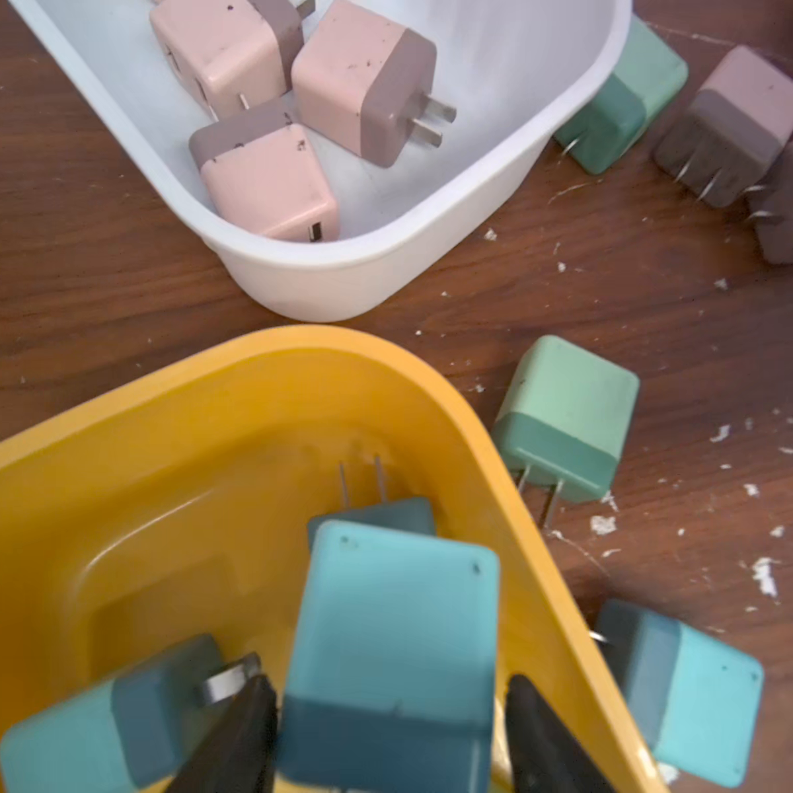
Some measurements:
If the robot grabbed at the view's centre and missed the mint green plug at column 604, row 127, which way should the next attempt move, right or left? right
If the image is split into two equal columns numbered 0 and 1 from the right, which holds the white box at column 530, row 59, column 1 or column 0? column 0
